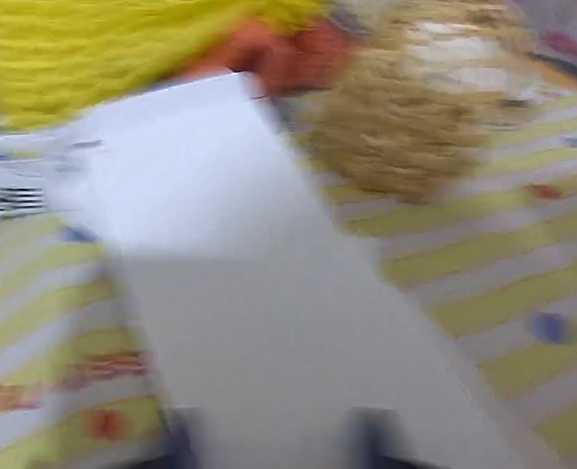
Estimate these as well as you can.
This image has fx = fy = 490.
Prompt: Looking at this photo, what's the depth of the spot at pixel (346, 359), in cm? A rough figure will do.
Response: 13 centimetres.

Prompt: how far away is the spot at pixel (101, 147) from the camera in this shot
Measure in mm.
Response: 177 millimetres.

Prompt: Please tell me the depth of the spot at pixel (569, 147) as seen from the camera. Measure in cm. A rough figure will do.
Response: 26 centimetres.

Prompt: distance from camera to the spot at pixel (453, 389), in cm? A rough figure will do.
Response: 13 centimetres.

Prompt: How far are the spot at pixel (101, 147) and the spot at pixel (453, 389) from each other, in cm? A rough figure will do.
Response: 15 centimetres.

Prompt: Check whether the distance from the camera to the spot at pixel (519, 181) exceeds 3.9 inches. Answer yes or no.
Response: Yes.

